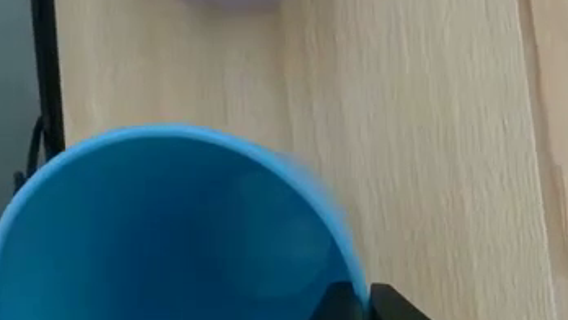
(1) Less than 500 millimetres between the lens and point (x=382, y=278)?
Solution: yes
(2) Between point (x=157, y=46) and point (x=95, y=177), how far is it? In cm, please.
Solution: 12.7 centimetres
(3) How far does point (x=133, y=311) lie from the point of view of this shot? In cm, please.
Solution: 14.6 centimetres
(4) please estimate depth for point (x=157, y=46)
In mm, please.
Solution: 235 millimetres
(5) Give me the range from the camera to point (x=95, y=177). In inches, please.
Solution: 4.7 inches
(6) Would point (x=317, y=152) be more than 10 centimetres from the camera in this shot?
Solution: yes
